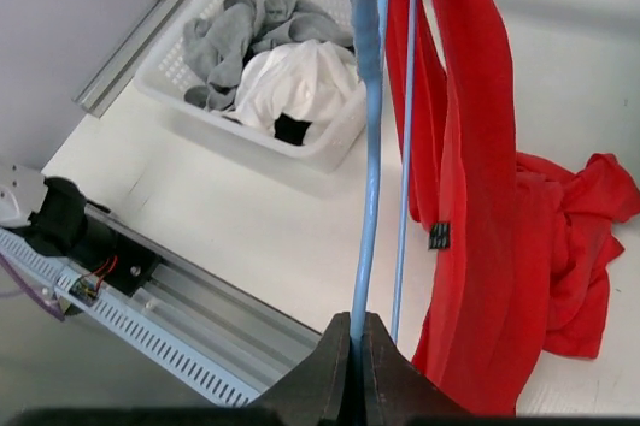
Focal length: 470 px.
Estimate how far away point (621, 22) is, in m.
0.611
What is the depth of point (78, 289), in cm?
67.1
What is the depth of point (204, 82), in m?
0.727
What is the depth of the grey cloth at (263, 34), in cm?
67.7
